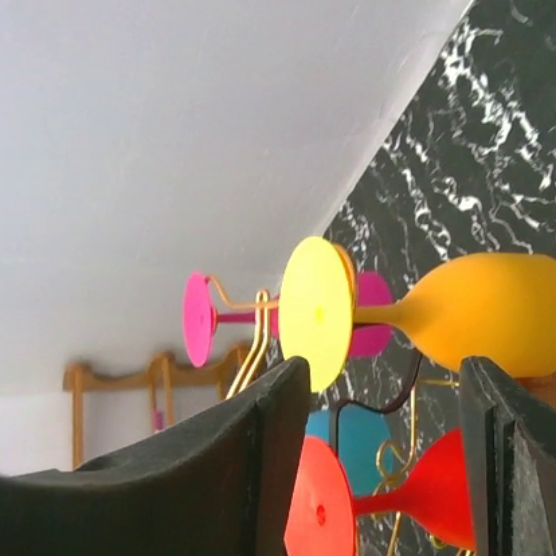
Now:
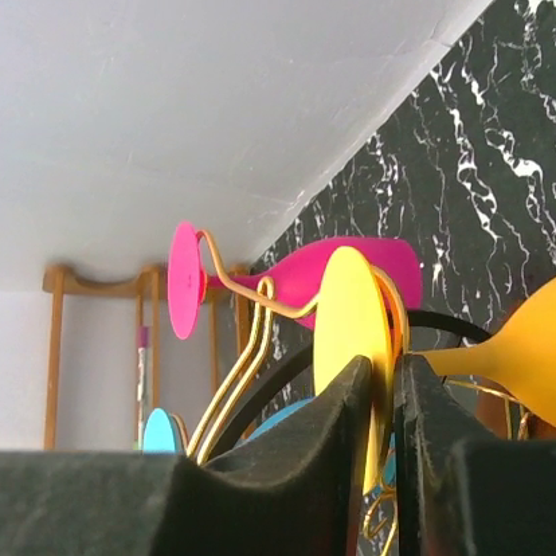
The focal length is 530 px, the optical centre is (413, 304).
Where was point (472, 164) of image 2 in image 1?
[426, 209]
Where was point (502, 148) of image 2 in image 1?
[447, 191]
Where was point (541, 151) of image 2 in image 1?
[477, 187]
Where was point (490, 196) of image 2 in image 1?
[444, 232]
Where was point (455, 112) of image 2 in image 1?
[407, 171]
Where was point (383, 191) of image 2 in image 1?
[358, 248]
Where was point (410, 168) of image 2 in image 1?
[377, 224]
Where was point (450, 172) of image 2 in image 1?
[410, 220]
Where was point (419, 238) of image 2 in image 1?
[393, 280]
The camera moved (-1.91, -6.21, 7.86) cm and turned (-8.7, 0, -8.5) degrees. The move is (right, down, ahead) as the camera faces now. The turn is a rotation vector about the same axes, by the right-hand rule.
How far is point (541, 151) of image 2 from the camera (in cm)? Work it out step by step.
Same point in image 1: (477, 187)
Lens distortion: small
Corrected for the turn = (477, 187) rotated by (8.7, 0, 8.5) degrees = (503, 111)
Shift in y = 111 - 151 = -40 px
Pixels from centre = 111 - 304 = -193 px
Depth = (focal length * move down - pixels from centre * move ahead) / shift = (530 * (-6.21) - (-193) * 7.86) / (-40) = (-3291.3 - (-1516.98)) / (-40) = -1774.32 / (-40) = 44.4 cm
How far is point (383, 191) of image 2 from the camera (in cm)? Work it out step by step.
Same point in image 1: (358, 248)
Lens distortion: small
Corrected for the turn = (358, 248) rotated by (8.7, 0, 8.5) degrees = (372, 157)
Shift in y = 157 - 191 = -34 px
Pixels from centre = 157 - 304 = -147 px
Depth = (focal length * move down - pixels from centre * move ahead) / shift = (530 * (-6.21) - (-147) * 7.86) / (-34) = (-3291.3 - (-1155.42)) / (-34) = -2135.88 / (-34) = 62.8 cm
